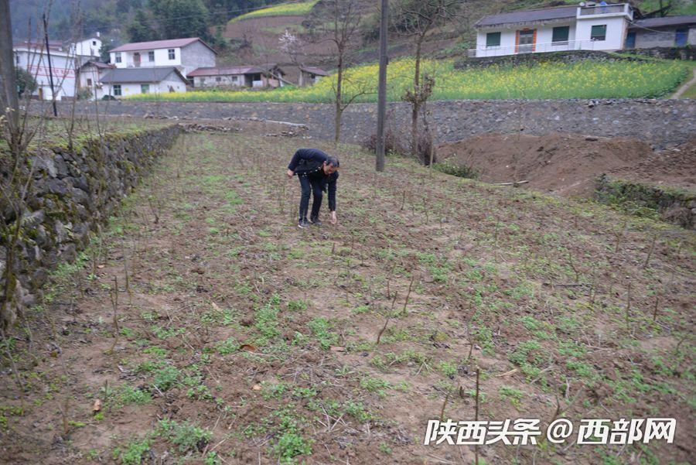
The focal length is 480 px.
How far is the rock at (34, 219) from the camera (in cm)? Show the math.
Endpoints: (22, 223), (45, 214)
True span ≈ 22.2 cm
Span in the image = sqrt((45 - 22)^2 + (223 - 214)^2) = 25 px
Distance from the camera = focal length * true span / span in the image = 480 * 22.2 / 25 = 426.2 cm
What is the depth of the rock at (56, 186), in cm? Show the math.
Endpoints: (46, 187), (66, 187)
True span ≈ 21.8 cm
Span in the image = 66 - 46 = 20 px
Distance from the camera = focal length * true span / span in the image = 480 * 21.8 / 20 = 523.2 cm
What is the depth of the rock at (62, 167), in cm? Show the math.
Endpoints: (58, 154), (63, 177)
True span ≈ 26.1 cm
Span in the image = sqrt((63 - 58)^2 + (177 - 154)^2) = 24 px
Distance from the camera = focal length * true span / span in the image = 480 * 26.1 / 24 = 522.0 cm
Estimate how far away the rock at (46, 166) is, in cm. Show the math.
Endpoints: (33, 159), (57, 172)
True span ≈ 28.9 cm
Span in the image = sqrt((57 - 33)^2 + (172 - 159)^2) = 27 px
Distance from the camera = focal length * true span / span in the image = 480 * 28.9 / 27 = 513.8 cm
